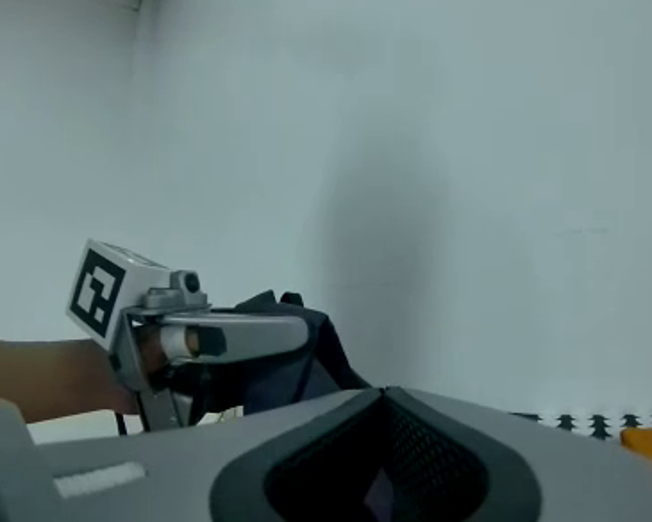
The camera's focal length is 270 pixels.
Relative to the camera, the surface at x=568, y=367 sits at a depth of 41.9cm.
Of the two, the surface at x=158, y=109 and the surface at x=474, y=304, the one nearest the camera is the surface at x=474, y=304.
The surface at x=524, y=356 sits 48.3cm from the camera.
Comparing how far the surface at x=459, y=306 and the surface at x=552, y=295 are from the camera, the nearer is the surface at x=552, y=295.
